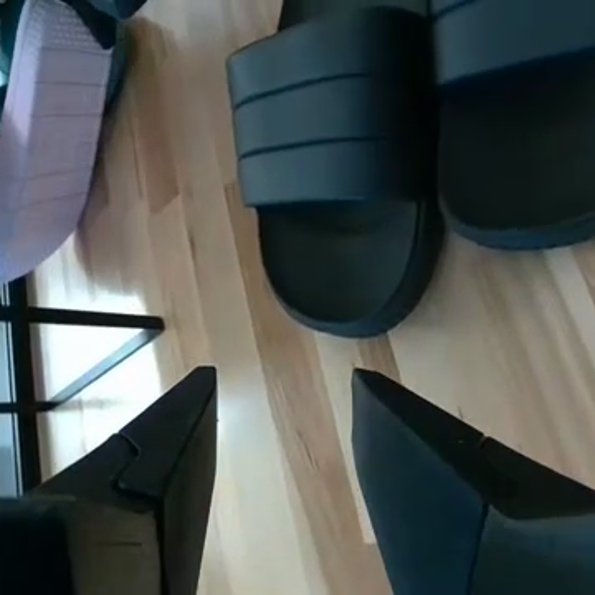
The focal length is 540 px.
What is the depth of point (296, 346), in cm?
30.8
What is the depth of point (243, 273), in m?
0.344
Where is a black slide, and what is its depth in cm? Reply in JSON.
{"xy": [329, 81], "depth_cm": 22.5}
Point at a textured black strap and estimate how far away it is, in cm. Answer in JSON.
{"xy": [495, 33], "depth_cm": 18.2}
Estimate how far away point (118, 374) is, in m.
0.444
